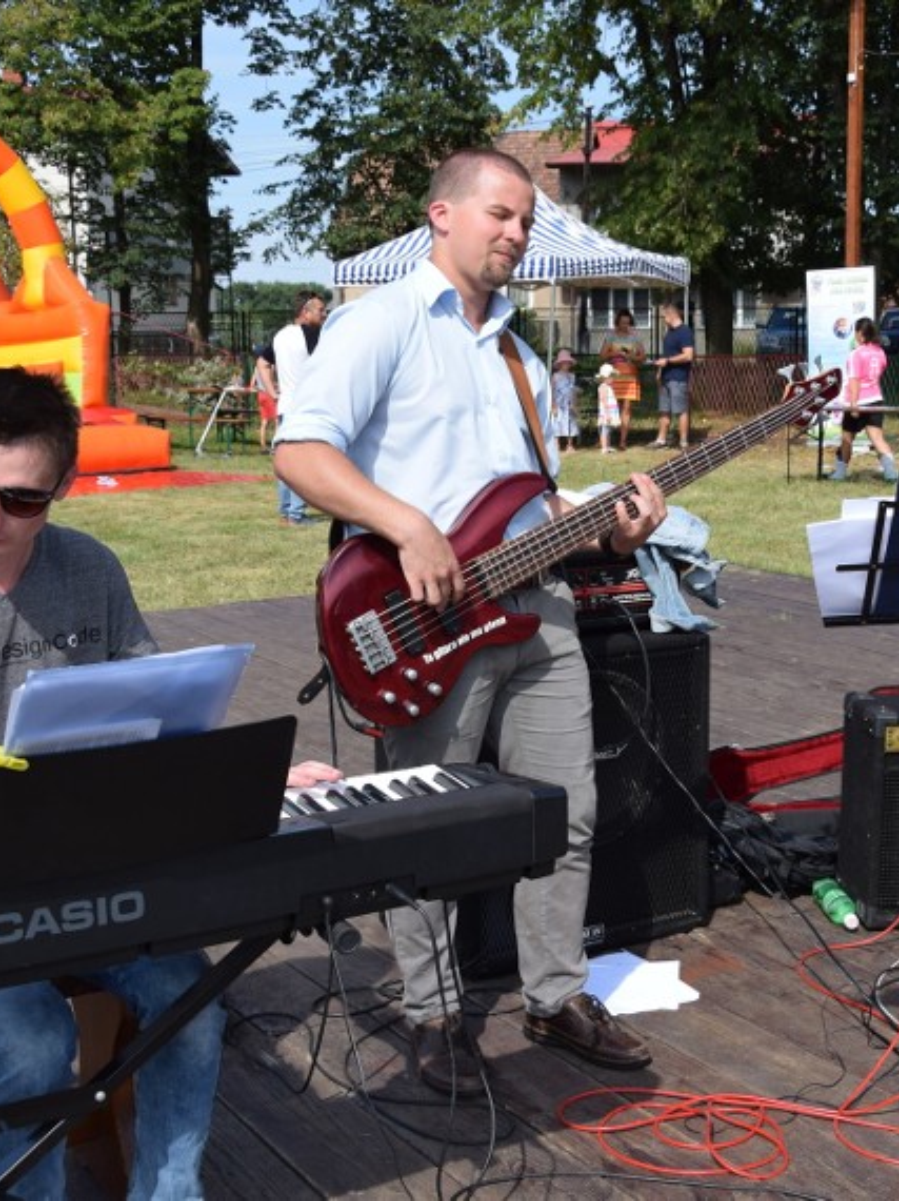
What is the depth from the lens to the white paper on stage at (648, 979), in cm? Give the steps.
Opposite edges: (584, 990), (698, 990)
Actual size across the line of sight ≈ 29.6 cm
Size in the image = 698 − 584 = 114 px
Focal length ≈ 1500 px
Distance = focal length × actual size ÷ size in the image = 1500 × 29.6 ÷ 114 = 389.5 cm
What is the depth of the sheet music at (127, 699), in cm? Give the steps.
Opposite edges: (6, 719), (238, 684)
Actual size across the line of sight ≈ 31.9 cm
Size in the image = √((238 − 6)² + (719 − 684)²) = 235 px
Distance = focal length × actual size ÷ size in the image = 1500 × 31.9 ÷ 235 = 203.6 cm
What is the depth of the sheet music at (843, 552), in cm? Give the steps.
Opposite edges: (857, 498), (827, 623)
Actual size across the line of sight ≈ 27.5 cm
Size in the image = √((857 − 827)² + (623 − 498)²) = 129 px
Distance = focal length × actual size ÷ size in the image = 1500 × 27.5 ÷ 129 = 319.8 cm
